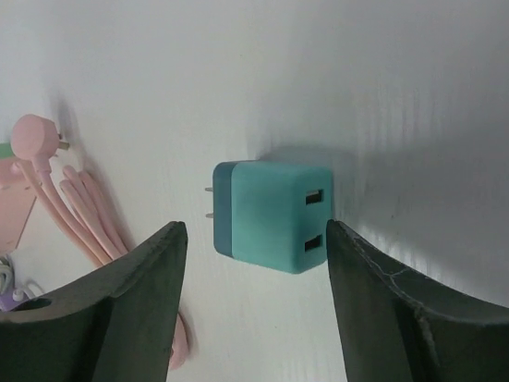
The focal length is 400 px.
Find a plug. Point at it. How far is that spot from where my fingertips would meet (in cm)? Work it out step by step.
Where the fingertips would meet: pixel (254, 227), depth ≈ 15.0 cm
Plug: pixel (272, 214), depth ≈ 15.0 cm
Forward = object depth - fingertip depth = 15.0 - 15.0 = 0.0 cm
Right of the fingertips ≈ 0.7 cm
Down from the fingertips ≈ -0.5 cm
Distance = √(forward² + right² + down²) = √(0.0² + 0.7² + (-0.5)²) = 0.9 cm
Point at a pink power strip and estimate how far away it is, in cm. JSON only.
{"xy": [8, 192], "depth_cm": 38.7}
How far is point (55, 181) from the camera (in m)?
0.372
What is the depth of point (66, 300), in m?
0.077
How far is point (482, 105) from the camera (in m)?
0.119
